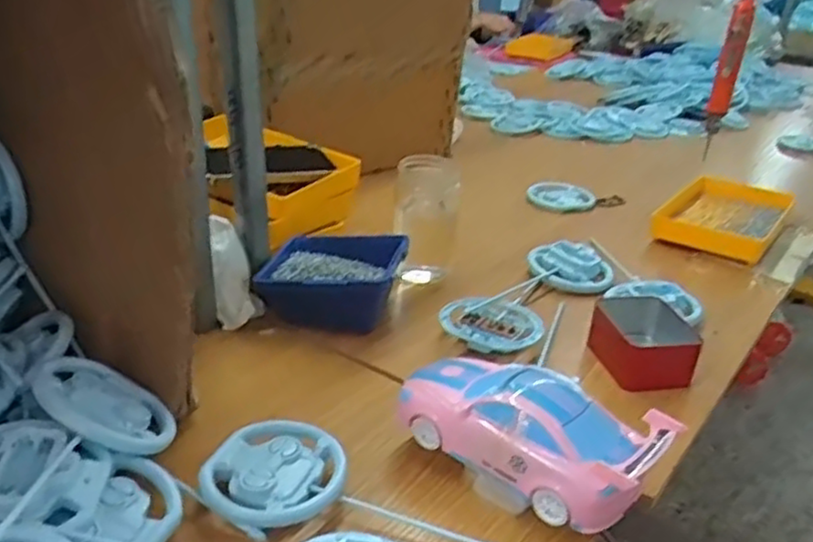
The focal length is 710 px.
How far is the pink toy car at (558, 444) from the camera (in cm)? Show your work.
Opposite edges: (401, 389), (642, 483)
Actual size: about 18.7 cm
Size in pixels = sqrt((642 - 401)^2 + (483 - 389)^2) = 259 px
Distance from the camera = focal length * actual size / size in pixels = 710 * 18.7 / 259 = 51.3 cm
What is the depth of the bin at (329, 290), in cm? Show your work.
Opposite edges: (251, 282), (394, 282)
Actual size: about 14.9 cm
Size in pixels = 394 - 251 = 143 px
Distance from the camera = focal length * actual size / size in pixels = 710 * 14.9 / 143 = 74.0 cm
